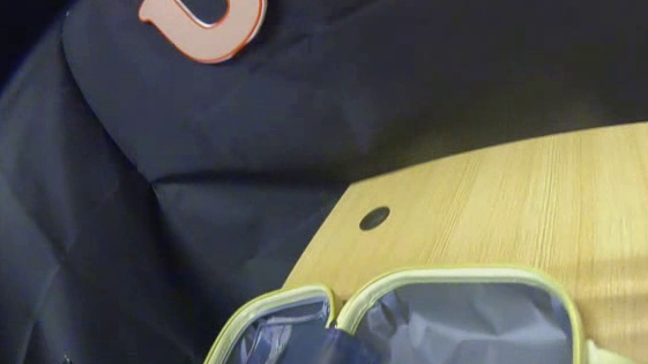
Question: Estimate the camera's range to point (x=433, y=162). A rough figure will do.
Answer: 60 centimeters

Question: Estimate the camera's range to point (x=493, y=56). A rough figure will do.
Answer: 40 centimeters

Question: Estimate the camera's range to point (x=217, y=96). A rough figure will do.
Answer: 64 centimeters

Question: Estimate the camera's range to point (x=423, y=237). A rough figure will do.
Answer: 45 centimeters

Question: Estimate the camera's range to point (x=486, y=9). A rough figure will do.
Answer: 36 centimeters

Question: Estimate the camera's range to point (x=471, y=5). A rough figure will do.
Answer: 37 centimeters

